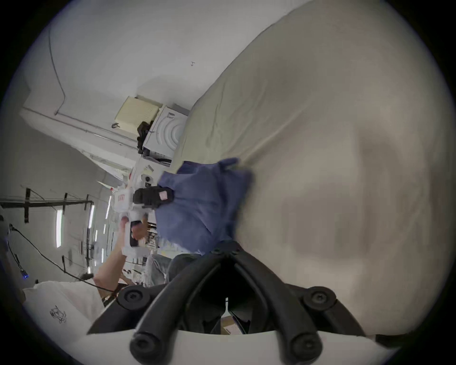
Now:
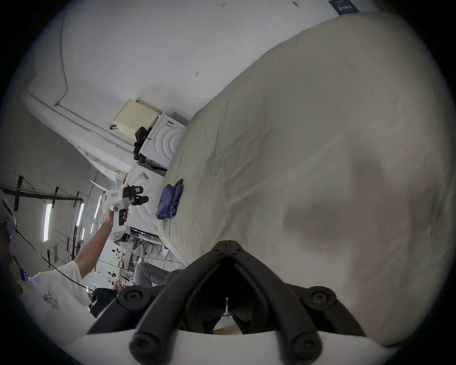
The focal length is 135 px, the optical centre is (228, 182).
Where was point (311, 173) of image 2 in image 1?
[305, 126]
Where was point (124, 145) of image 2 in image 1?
[128, 142]
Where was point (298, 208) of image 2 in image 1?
[295, 163]
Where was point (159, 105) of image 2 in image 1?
[159, 99]
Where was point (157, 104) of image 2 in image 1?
[156, 98]
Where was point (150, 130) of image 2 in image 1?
[152, 123]
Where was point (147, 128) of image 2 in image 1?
[148, 122]
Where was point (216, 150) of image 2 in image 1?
[214, 128]
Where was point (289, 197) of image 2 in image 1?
[285, 154]
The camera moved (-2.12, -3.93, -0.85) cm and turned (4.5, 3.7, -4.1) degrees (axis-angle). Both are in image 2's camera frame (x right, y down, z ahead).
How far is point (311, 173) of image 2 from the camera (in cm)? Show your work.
Same point in image 1: (305, 126)
Lens distortion: too large to triangulate
Depth by eye ≈ 16.3 cm
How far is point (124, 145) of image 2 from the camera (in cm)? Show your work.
Same point in image 1: (128, 142)
Lens distortion: too large to triangulate
Depth by eye ≈ 166.0 cm
